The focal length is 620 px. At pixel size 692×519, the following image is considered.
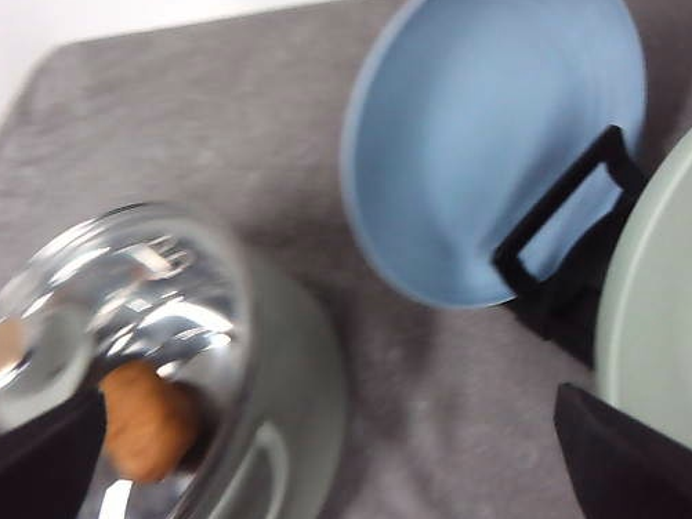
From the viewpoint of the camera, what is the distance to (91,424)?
0.113 m

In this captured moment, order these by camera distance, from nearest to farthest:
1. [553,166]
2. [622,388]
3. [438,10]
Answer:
1. [622,388]
2. [438,10]
3. [553,166]

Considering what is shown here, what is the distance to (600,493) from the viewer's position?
10.4 cm

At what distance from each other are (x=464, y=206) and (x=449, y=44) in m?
0.095

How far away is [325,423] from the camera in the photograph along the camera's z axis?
36.8cm

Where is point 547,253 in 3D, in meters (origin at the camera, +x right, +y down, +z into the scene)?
(0.126, -0.004, 0.394)

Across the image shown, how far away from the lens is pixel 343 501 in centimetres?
40.7

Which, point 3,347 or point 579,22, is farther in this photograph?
point 579,22

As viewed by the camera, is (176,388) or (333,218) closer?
(176,388)

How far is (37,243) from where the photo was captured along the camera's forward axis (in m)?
0.696

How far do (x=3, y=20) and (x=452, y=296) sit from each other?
84.9 centimetres

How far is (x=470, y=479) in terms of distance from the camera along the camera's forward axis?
0.380m

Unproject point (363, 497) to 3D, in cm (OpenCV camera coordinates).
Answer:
(1.1, 15.3, 40.2)

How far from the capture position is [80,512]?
10.6 cm

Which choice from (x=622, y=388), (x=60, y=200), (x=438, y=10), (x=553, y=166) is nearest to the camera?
(x=622, y=388)

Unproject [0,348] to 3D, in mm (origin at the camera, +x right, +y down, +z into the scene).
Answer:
(-182, 47, 328)

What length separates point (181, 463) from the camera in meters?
0.397

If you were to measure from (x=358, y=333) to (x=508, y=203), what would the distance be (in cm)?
14.7

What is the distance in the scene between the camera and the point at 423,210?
0.369 m

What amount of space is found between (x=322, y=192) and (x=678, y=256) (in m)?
0.328

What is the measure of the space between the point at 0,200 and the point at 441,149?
63.9 centimetres

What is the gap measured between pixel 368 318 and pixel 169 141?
345 millimetres
